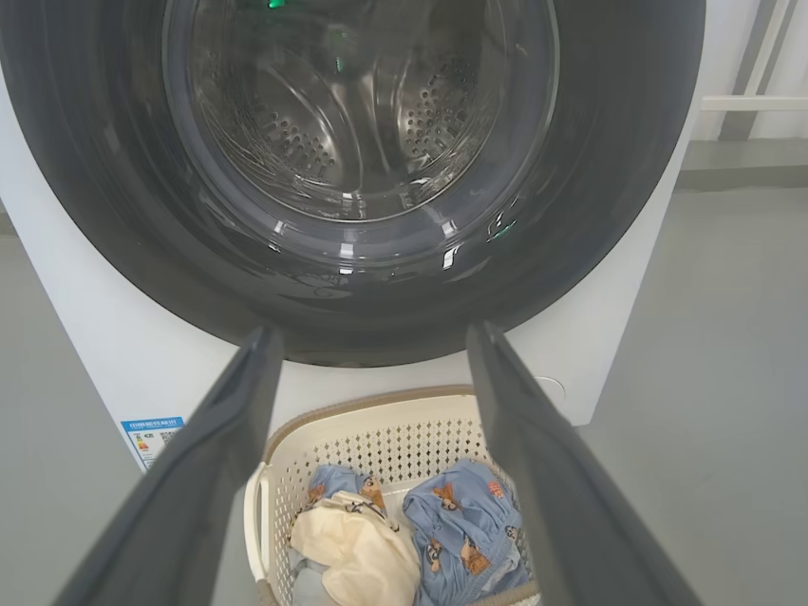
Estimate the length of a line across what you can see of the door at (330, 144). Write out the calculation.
Real span ≈ 45.8 cm
Edges: (28, 144), (675, 144)
Apparent span = 675 − 28 = 647 px
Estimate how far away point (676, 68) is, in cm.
32.1
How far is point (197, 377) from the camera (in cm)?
47.0
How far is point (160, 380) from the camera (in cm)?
46.7
